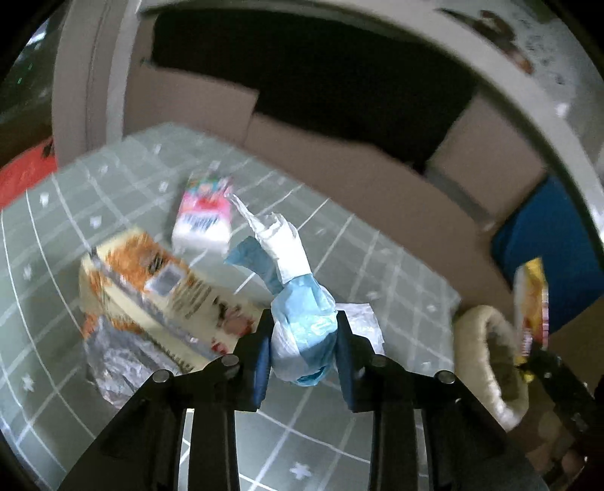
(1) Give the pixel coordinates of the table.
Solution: x=340, y=446
